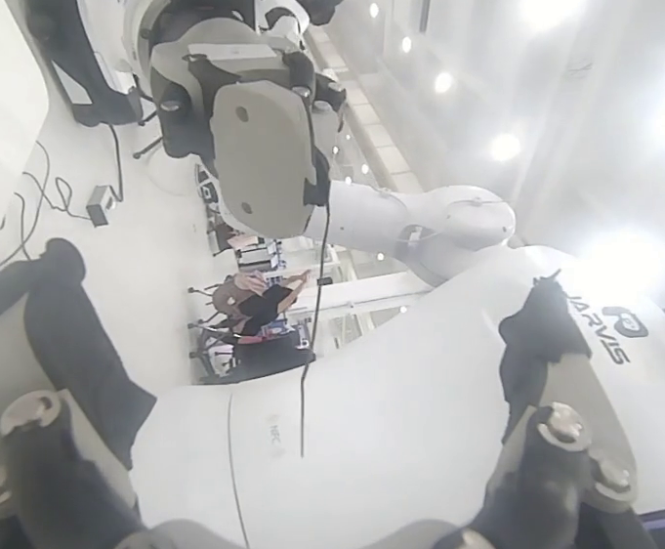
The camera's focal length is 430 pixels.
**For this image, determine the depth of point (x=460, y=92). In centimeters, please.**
543.8 cm.

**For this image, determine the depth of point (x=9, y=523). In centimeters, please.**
6.6 cm.

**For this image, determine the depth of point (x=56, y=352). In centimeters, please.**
8.0 cm.

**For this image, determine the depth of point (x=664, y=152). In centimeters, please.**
377.5 cm.

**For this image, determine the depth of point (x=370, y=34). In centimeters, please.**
641.7 cm.

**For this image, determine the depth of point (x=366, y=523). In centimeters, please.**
32.8 cm.

